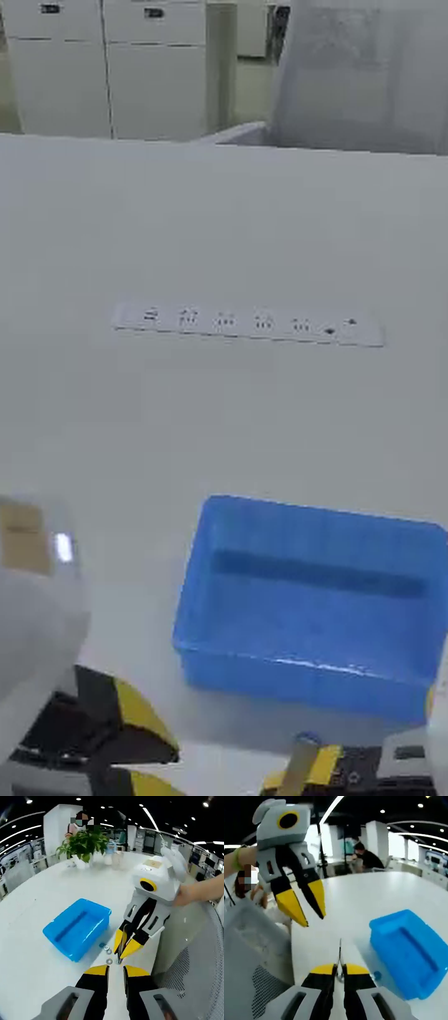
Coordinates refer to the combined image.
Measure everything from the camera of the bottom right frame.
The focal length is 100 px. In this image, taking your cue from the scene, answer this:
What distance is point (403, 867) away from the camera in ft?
7.634

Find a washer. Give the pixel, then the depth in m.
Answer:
[377, 974], 0.130 m

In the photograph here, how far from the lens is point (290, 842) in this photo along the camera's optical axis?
4.44 inches

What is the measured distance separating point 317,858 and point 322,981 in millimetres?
735

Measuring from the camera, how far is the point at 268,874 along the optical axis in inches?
3.63

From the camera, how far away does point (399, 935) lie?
193 mm

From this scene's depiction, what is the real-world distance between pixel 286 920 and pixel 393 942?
0.900 metres

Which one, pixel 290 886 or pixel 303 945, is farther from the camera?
pixel 303 945

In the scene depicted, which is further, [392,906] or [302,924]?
[392,906]

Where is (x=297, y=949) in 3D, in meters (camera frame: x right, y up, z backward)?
(-0.088, -0.092, -0.196)

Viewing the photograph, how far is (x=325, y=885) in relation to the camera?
21.40 inches

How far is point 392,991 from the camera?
0.316 ft

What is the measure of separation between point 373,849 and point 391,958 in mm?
3872

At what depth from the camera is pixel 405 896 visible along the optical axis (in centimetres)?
36.8

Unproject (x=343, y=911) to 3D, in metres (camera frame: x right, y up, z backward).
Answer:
(0.023, -0.010, -0.310)

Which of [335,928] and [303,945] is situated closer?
[303,945]

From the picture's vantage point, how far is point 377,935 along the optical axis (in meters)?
0.157

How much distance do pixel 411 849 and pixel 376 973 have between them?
5.934 meters
